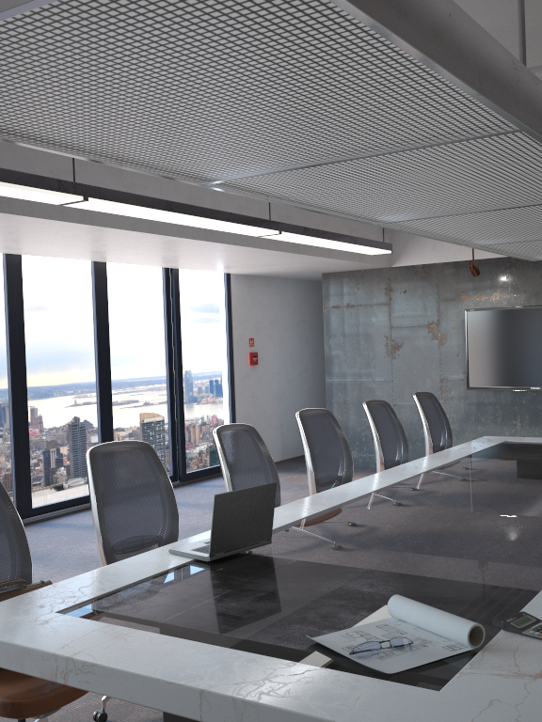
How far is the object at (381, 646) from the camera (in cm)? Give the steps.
Edge pixels: (349, 653), (411, 640)
True size ≈ 17.7 cm
Size in the image = √((411 - 349)² + (653 - 640)²) = 63 px
Focal length ≈ 830 px
Depth = focal length × true size / size in the image = 830 × 17.7 / 63 = 233.2 cm
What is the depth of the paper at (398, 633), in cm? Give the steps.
Edge pixels: (310, 638), (484, 633)
True size ≈ 50.5 cm
Size in the image = √((484 - 310)² + (638 - 633)²) = 174 px
Depth = focal length × true size / size in the image = 830 × 50.5 / 174 = 240.9 cm
